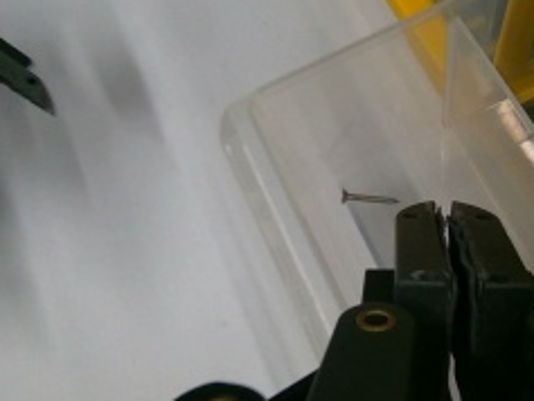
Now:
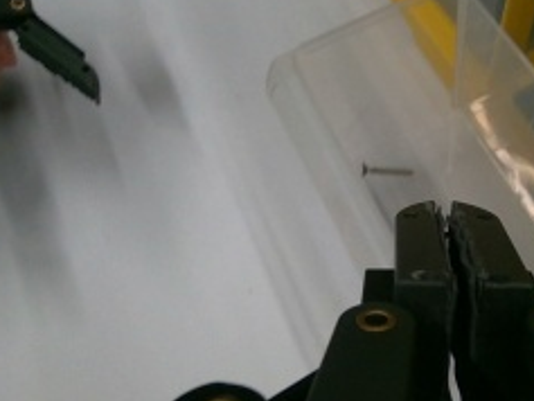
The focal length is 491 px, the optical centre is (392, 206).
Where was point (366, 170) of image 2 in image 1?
[346, 196]
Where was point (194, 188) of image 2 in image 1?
[165, 205]
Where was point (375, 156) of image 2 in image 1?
[359, 178]
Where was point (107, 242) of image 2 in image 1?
[73, 264]
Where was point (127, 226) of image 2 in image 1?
[94, 247]
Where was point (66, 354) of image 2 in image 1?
[32, 386]
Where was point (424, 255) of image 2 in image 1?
on the gripper
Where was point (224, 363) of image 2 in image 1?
hidden
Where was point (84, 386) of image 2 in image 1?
out of view
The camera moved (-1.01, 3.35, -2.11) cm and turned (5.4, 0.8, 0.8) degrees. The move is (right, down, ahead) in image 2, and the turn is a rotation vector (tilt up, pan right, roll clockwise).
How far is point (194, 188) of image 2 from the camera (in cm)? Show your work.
In image 1: (165, 205)
Lens distortion: small
With the camera's turn undone = (165, 205) rotated by (-5.4, -0.8, -0.8) degrees = (156, 255)
Disparity in y = 255 - 188 = 67 px
Pixels from centre = 255 - 206 = 49 px
Depth = (focal length * move down - pixels from centre * move ahead) / disparity = (491 * 3.35 - 49 * (-2.11)) / 67 = (1644.85 - (-103.39)) / 67 = 1748.24 / 67 = 26.1 cm
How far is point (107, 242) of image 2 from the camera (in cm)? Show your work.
In image 1: (73, 264)
Lens distortion: small
With the camera's turn undone = (73, 264) rotated by (-5.4, -0.8, -0.8) degrees = (59, 317)
Disparity in y = 317 - 242 = 75 px
Pixels from centre = 317 - 206 = 111 px
Depth = (focal length * move down - pixels from centre * move ahead) / disparity = (491 * 3.35 - 111 * (-2.11)) / 75 = (1644.85 - (-234.21)) / 75 = 1879.06 / 75 = 25.1 cm
